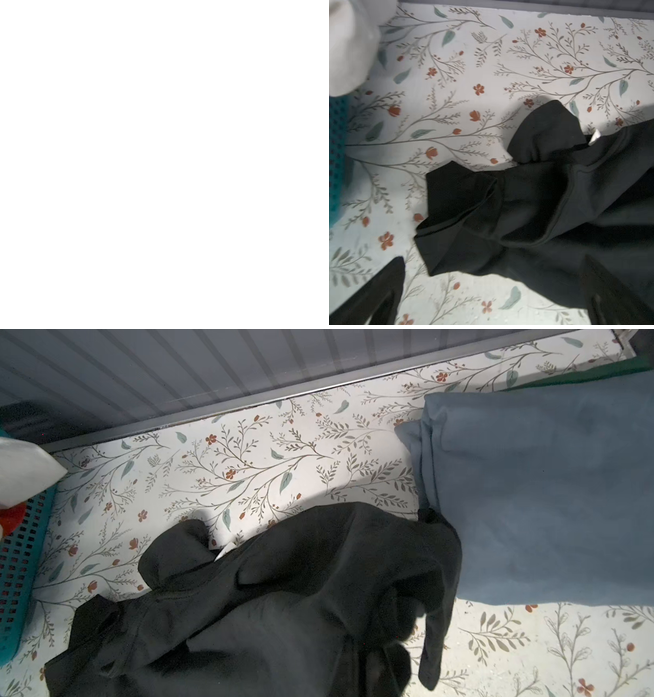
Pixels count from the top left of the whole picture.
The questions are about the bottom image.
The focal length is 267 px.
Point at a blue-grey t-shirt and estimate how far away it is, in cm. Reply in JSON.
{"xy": [593, 496], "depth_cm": 24.7}
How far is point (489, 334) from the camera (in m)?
0.418
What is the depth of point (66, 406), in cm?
45.1
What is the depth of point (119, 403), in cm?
45.9
